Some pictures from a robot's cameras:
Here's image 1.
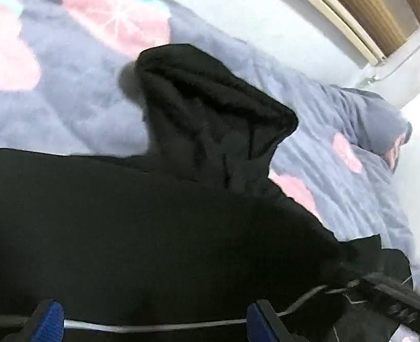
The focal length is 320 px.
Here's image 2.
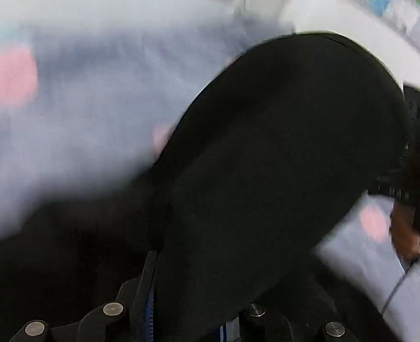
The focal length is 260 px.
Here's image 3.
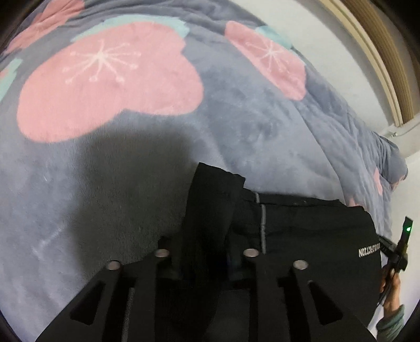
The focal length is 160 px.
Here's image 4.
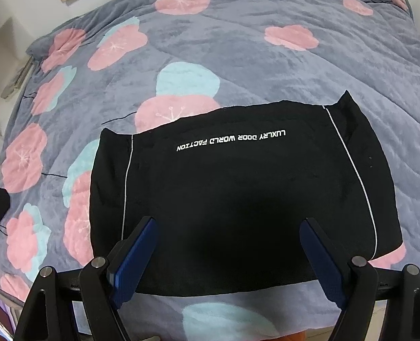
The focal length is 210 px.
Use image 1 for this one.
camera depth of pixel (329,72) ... 100.3 centimetres
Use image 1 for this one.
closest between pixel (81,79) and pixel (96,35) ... pixel (81,79)
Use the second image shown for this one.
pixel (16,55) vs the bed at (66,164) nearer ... the bed at (66,164)
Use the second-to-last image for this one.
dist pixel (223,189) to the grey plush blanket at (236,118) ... 9.4 centimetres
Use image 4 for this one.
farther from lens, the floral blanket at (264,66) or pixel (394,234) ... the floral blanket at (264,66)
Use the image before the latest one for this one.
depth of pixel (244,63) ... 20.8 centimetres
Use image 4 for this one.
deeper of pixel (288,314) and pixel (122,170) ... pixel (122,170)
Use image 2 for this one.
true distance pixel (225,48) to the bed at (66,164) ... 65.4 centimetres
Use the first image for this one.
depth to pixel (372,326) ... 48.7 centimetres
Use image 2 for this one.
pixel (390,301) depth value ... 44.8 centimetres
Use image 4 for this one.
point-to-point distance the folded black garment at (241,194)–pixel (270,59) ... 36.7 centimetres
